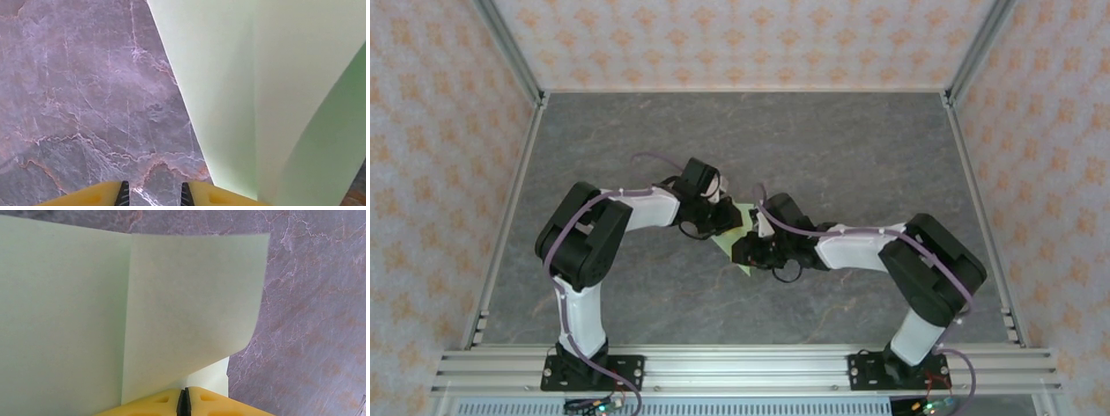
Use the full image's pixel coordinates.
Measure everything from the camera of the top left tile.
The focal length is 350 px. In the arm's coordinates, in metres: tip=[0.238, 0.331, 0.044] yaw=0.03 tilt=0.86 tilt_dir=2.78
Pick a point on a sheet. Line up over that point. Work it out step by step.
Sheet: pixel (293, 34)
Where the gripper would land: (217, 165)
Gap right in the image ≈ 0.022 m
Gap up in the image ≈ 0.043 m
Image right, in the arm's axes = (cos(yaw), sin(yaw)) = (cos(0.03), sin(0.03)) = (1.000, 0.030)
Image up, in the arm's axes = (-sin(yaw), cos(yaw)) = (-0.030, 1.000)
Move = gap right × image right + gap up × image up = 0.022 × (1.000, 0.030) + 0.043 × (-0.030, 1.000) = (0.021, 0.044) m
New position = tip + move = (0.238, 0.331) + (0.021, 0.044) = (0.259, 0.375) m
Distance to move = √(0.021² + 0.044²) = 0.049 m
Lined up already (within 0.02 m)? 0.049 ≥ 0.02, so no
